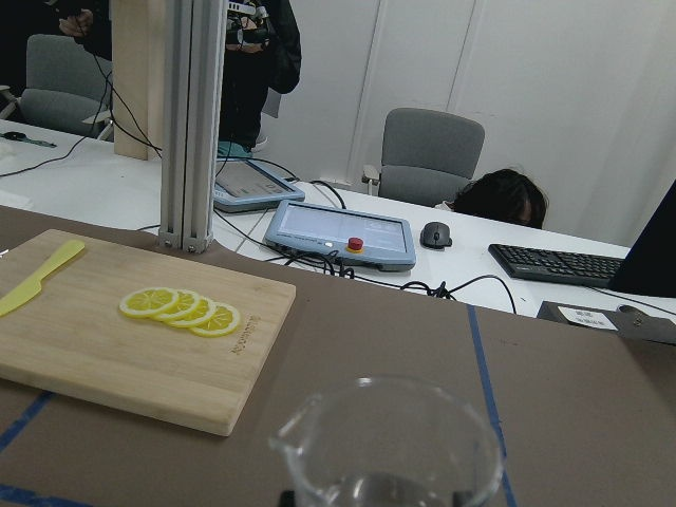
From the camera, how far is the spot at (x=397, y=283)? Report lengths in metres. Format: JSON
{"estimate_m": 0.91}
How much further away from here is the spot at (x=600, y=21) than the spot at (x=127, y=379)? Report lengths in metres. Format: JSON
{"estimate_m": 1.77}
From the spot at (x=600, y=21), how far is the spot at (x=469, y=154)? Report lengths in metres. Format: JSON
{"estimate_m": 0.87}
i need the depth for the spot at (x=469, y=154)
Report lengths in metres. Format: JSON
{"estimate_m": 2.12}
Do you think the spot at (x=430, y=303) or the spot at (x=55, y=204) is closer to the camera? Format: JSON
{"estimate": "spot at (x=430, y=303)"}
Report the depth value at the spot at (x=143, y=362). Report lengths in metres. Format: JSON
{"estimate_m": 0.44}
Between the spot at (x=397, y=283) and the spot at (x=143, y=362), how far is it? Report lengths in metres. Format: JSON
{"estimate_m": 0.55}
